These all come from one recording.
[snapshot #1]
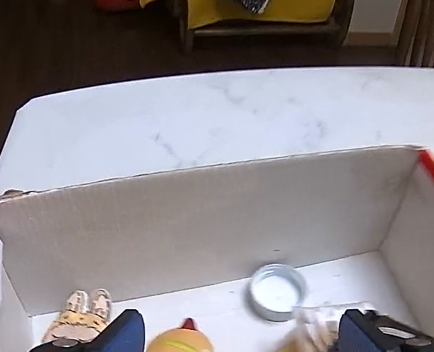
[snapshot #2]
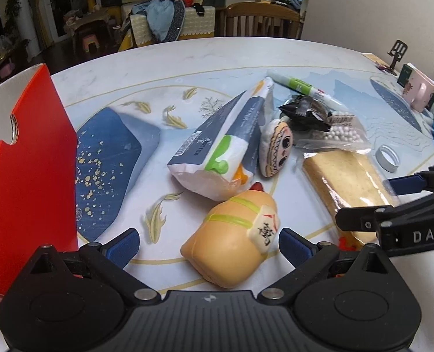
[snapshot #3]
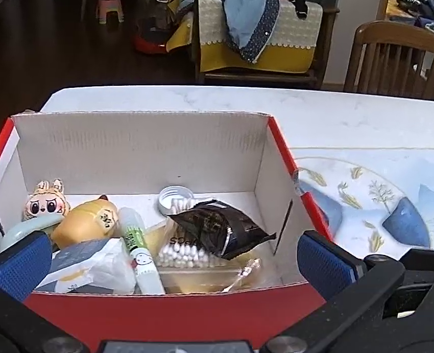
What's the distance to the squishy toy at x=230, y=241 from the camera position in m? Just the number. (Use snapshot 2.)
0.119
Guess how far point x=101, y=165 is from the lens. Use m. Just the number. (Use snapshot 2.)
0.205
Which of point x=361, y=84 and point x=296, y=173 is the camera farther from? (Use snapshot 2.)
point x=361, y=84
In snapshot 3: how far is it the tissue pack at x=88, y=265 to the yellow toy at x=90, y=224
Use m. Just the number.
0.091
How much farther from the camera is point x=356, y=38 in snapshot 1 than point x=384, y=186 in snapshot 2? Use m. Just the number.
1.987
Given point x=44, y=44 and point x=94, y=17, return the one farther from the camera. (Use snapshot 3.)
point x=94, y=17
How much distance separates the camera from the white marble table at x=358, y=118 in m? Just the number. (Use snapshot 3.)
0.649
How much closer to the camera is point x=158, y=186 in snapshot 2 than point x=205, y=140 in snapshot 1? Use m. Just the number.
0.263
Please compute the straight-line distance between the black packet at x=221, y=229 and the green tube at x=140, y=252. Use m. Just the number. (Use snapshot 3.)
0.072
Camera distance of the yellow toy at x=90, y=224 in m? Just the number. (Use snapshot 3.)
0.337
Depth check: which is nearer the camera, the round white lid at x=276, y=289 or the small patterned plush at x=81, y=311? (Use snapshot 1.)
small patterned plush
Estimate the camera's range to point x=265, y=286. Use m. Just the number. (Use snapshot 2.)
0.146
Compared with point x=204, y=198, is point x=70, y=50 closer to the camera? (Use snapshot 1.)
No.
